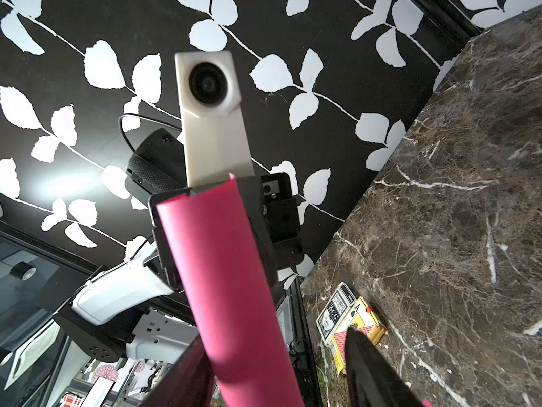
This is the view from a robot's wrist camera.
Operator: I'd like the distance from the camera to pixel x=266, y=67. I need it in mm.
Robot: 566
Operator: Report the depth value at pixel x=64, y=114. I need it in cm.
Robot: 59.8
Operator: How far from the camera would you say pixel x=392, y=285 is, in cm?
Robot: 37.9
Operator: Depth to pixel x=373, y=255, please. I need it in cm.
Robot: 45.8
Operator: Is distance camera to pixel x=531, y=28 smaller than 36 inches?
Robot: yes
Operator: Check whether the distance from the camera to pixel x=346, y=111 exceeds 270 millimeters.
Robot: yes
